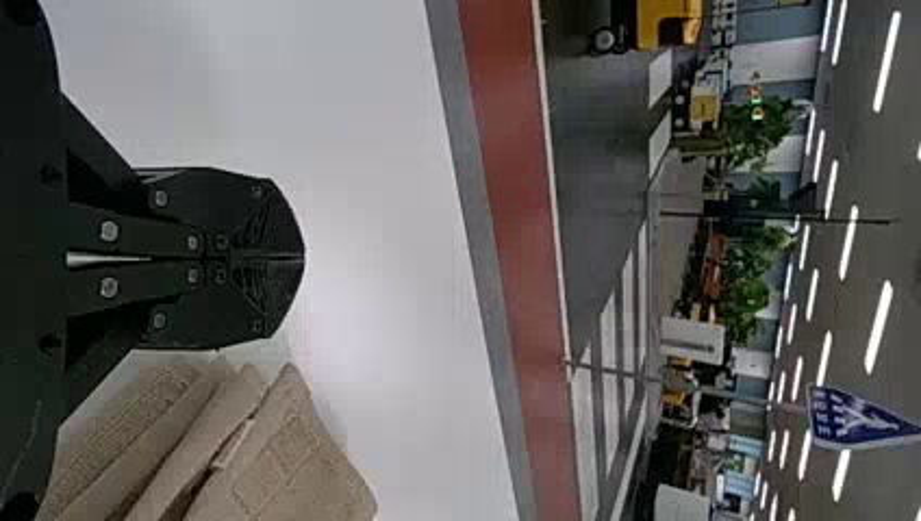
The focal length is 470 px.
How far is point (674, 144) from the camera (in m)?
7.742
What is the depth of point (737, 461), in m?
10.055
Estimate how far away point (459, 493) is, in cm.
57.1
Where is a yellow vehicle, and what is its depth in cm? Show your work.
Pixel: (654, 24)
Opposite edges: (602, 28), (700, 28)
Size in the image = 700 - 602 = 98 px
Actual size: about 69.4 cm
Distance from the camera = focal length * actual size / size in the image = 470 * 69.4 / 98 = 332.8 cm
